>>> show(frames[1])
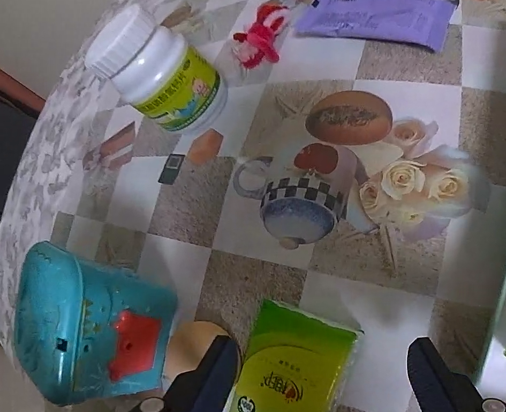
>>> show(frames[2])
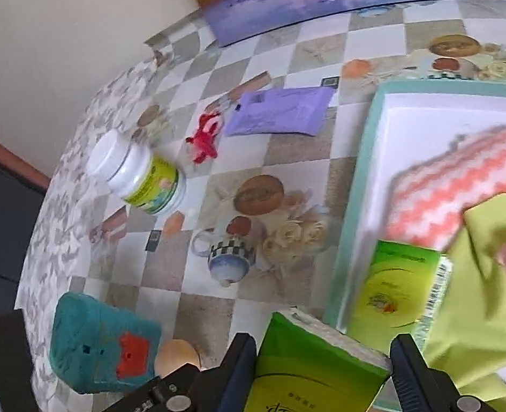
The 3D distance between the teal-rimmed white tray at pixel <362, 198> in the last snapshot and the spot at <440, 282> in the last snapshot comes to 85 mm.
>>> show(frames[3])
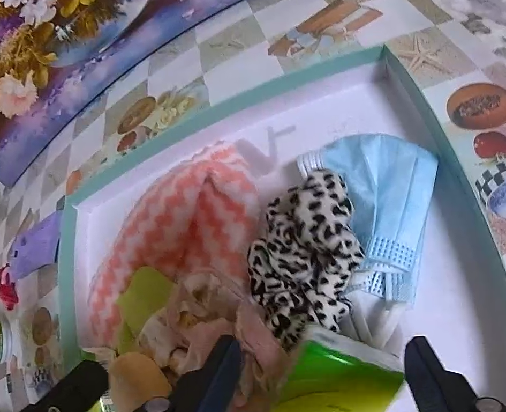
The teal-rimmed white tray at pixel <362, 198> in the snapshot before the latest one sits 219 mm from the camera.
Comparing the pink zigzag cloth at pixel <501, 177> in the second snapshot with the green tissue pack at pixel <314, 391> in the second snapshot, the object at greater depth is the pink zigzag cloth.
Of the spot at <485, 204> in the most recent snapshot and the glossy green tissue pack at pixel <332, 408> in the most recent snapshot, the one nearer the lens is the glossy green tissue pack at pixel <332, 408> in the most recent snapshot.
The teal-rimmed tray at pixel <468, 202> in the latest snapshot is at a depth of 135 mm.
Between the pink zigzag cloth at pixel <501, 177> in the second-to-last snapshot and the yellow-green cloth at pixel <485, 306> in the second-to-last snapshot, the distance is 79 mm.
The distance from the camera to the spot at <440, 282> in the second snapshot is 151 mm.
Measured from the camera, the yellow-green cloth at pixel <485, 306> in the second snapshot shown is 137 mm away.
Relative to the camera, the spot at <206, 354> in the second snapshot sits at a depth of 256 mm.
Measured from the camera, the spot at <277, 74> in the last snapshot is 256 mm away.
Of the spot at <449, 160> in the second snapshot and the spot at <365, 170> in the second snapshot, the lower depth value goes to the spot at <449, 160> in the second snapshot.
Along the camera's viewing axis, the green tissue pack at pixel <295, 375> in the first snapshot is 128 mm out.
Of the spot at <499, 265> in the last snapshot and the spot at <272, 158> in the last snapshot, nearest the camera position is the spot at <499, 265> in the last snapshot.
